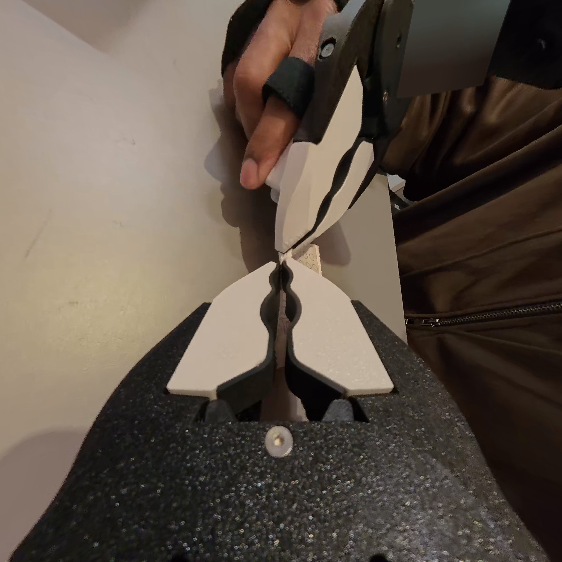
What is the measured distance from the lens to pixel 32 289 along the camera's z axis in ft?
0.320

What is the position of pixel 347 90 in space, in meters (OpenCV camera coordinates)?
(0.032, -0.090, 0.111)

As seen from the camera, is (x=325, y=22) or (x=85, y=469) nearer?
(x=85, y=469)

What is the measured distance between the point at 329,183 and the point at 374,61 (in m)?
0.059

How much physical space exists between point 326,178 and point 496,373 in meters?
0.236

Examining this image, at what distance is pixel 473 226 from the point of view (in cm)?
26.4

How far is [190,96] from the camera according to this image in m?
0.175

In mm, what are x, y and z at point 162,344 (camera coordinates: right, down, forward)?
(-39, 21, 77)

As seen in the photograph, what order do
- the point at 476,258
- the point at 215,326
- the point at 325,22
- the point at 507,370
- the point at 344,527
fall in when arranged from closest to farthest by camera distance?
the point at 344,527 → the point at 215,326 → the point at 325,22 → the point at 507,370 → the point at 476,258

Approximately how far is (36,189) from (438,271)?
34.7 cm

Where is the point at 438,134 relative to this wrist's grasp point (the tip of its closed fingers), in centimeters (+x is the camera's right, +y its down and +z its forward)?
(19.6, -17.2, 14.8)

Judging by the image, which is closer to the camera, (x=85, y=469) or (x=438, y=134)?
(x=85, y=469)

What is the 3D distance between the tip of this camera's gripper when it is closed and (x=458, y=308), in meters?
0.228

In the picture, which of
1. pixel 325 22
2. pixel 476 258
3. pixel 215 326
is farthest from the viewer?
pixel 476 258

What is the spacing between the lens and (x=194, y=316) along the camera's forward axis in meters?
0.089

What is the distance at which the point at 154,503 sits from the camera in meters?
0.042

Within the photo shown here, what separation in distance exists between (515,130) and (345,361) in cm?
34.5

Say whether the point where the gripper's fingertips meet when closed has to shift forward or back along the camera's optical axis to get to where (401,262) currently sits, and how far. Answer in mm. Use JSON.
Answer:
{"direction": "forward", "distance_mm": 178}

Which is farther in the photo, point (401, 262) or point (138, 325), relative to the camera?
point (401, 262)

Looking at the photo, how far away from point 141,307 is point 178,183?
8.2 cm

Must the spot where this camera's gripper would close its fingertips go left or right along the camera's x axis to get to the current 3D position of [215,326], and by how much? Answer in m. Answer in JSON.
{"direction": "left", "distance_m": 0.023}

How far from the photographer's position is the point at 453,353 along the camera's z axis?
24.3 centimetres

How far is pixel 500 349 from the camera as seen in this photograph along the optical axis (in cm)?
21.7

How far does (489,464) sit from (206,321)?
0.262m

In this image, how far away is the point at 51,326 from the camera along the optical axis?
3.84 inches

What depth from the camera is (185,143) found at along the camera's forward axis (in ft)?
0.529

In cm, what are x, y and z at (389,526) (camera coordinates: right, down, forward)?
(1.8, 4.1, 3.9)
